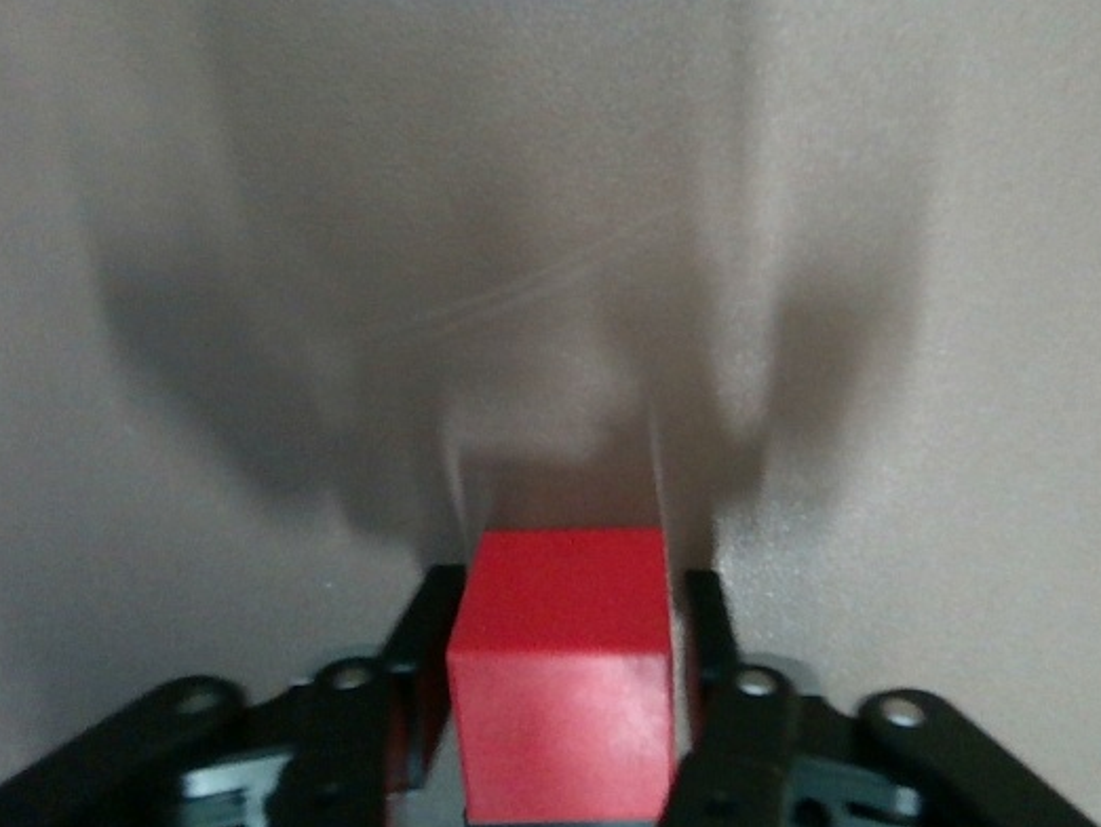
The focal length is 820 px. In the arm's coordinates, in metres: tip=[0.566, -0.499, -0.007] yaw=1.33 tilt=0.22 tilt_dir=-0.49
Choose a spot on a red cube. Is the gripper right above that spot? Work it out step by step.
Red cube: at (566, 688)
Going straight down, the gripper lands at: (573, 649)
Offset right in the image ≈ 0.004 m
Offset up in the image ≈ 0.023 m (measured parallel to the ground, though from here the point appears below the landing spot)
Image right, in the arm's axes = (cos(yaw), sin(yaw)) = (cos(1.33), sin(1.33)) = (0.238, 0.971)
Image up, in the arm's axes = (-sin(yaw), cos(yaw)) = (-0.971, 0.238)
Move = offset right × image right + offset up × image up = 0.004 × (0.238, 0.971) + 0.023 × (-0.971, 0.238) = (-0.021, 0.009) m
Target = tip + move = (0.566, -0.499) + (-0.021, 0.009) = (0.545, -0.490) m
Length of the move = √((-0.021)² + 0.009²) = 0.023 m
Lined up (within 0.02 m)? 0.023 ≥ 0.02, so no
